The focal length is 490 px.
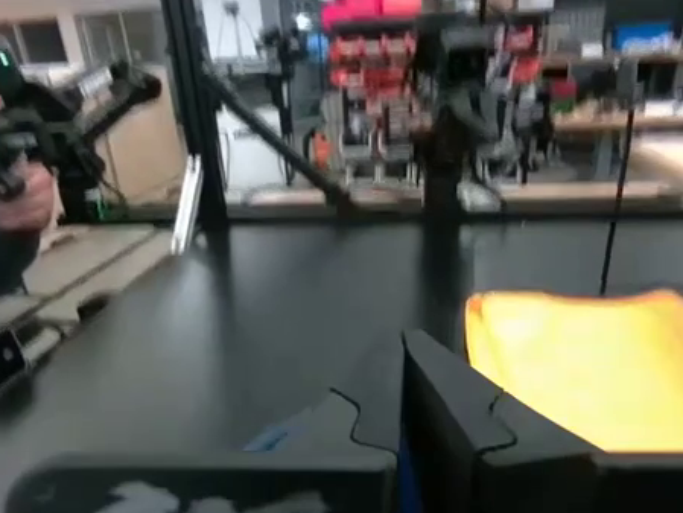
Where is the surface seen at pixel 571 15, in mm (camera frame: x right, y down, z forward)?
(1486, -1554, 3111)

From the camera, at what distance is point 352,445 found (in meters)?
0.057

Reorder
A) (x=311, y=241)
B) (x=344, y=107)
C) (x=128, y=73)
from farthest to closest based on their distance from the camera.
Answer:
(x=344, y=107)
(x=128, y=73)
(x=311, y=241)

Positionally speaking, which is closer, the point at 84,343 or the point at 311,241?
the point at 84,343

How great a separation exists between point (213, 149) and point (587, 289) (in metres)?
0.572

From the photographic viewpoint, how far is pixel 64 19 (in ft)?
11.603

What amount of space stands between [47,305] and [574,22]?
352.8 centimetres

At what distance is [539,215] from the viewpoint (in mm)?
711

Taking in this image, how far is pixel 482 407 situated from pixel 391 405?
0.041ft

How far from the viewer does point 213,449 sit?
33.4cm

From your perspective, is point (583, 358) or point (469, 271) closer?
point (583, 358)

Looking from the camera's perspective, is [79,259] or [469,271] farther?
[79,259]

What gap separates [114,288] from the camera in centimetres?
59.2

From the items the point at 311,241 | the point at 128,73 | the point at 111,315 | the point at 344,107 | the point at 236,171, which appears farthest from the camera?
the point at 236,171

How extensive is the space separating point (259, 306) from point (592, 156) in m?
3.069

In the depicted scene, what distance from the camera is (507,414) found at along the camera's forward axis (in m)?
0.064

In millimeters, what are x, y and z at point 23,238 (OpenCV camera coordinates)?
(-399, -23, 618)

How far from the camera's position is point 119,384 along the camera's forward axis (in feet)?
1.346

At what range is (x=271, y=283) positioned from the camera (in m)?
0.572

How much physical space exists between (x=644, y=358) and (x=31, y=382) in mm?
508

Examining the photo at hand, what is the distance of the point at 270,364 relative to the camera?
42.1cm

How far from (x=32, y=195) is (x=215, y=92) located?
11.95 inches

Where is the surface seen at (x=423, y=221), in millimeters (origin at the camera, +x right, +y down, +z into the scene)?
(123, -52, 729)
